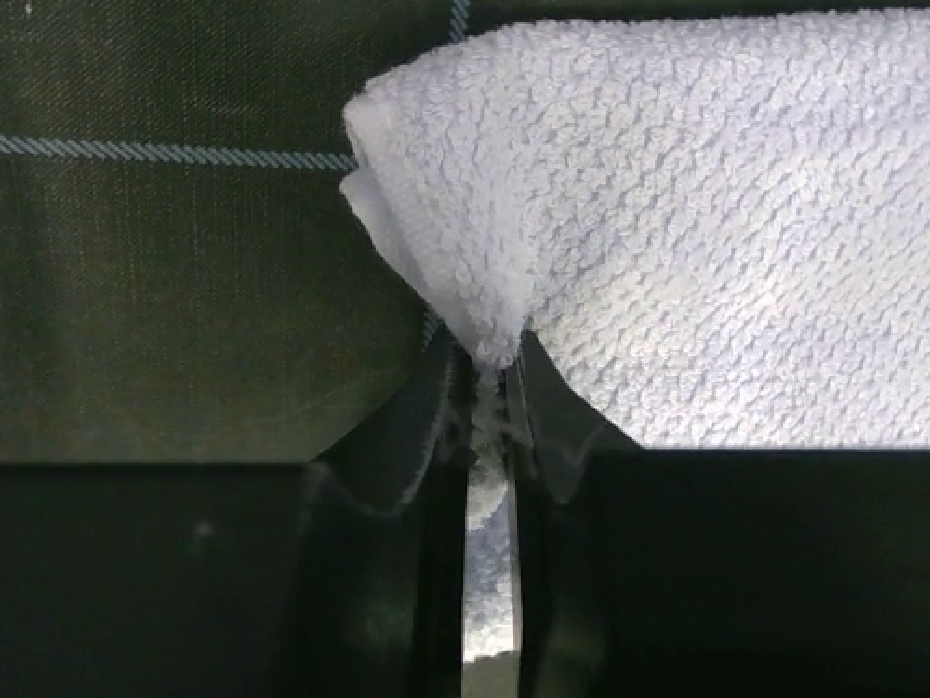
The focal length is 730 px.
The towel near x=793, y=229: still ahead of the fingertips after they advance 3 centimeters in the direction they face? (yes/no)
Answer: no
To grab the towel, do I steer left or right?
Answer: right
